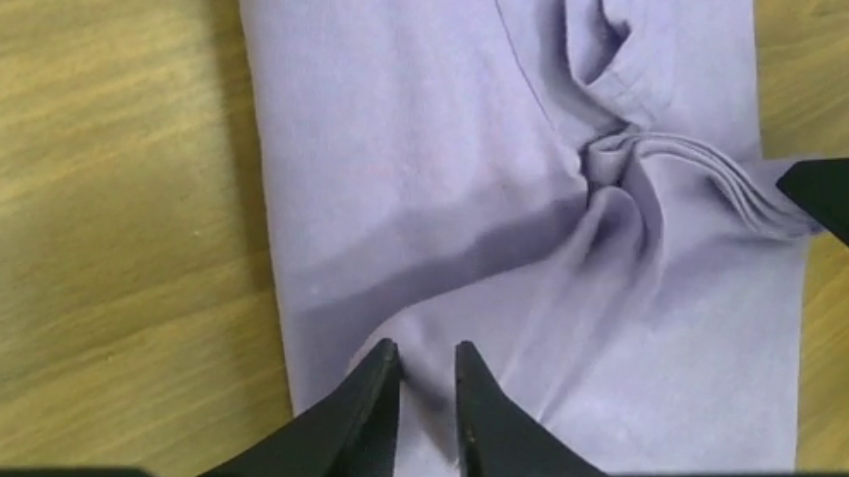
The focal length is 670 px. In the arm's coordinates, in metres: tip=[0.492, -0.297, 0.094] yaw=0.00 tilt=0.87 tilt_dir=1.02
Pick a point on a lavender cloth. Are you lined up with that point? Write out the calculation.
Lavender cloth: at (499, 36)
Where the gripper would land if lowered vertically: (329, 305)
Error right in the picture ≈ 0.059 m
Error up in the picture ≈ 0.080 m
Picture right, in the arm's axes = (cos(yaw), sin(yaw)) = (cos(0.00), sin(0.00)) = (1.000, 0.000)
Picture up, in the arm's axes = (-sin(yaw), cos(yaw)) = (0.000, 1.000)
Move = error right * picture right + error up * picture up = 0.059 * (1.000, 0.000) + 0.080 * (0.000, 1.000) = (0.059, 0.080) m
Target = tip + move = (0.492, -0.297) + (0.059, 0.080) = (0.551, -0.217) m
Distance to move = sqrt(0.059^2 + 0.080^2) = 0.099 m
Lined up (within 0.02 m)? 0.099 >= 0.02, so no
